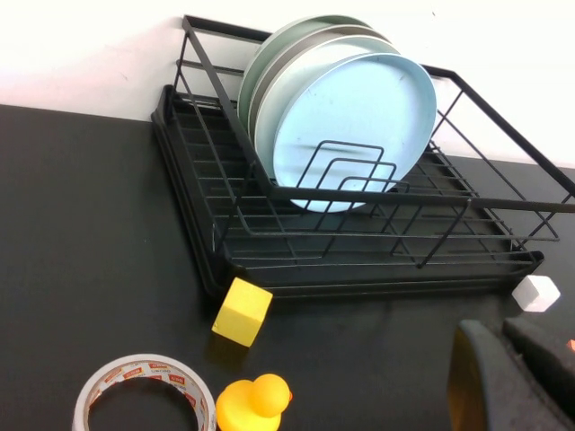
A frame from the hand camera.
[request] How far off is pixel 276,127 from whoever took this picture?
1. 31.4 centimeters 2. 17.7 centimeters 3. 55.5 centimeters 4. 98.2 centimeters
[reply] 3
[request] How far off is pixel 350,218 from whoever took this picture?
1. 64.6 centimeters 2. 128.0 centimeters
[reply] 1
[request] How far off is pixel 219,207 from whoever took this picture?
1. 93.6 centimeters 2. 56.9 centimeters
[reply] 2
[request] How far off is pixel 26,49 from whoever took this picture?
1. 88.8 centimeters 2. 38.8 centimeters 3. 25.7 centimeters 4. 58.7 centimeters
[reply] 4
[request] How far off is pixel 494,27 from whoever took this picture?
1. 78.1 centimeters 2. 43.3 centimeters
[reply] 1
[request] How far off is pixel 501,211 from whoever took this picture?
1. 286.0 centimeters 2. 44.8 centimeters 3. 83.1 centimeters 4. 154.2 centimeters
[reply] 3
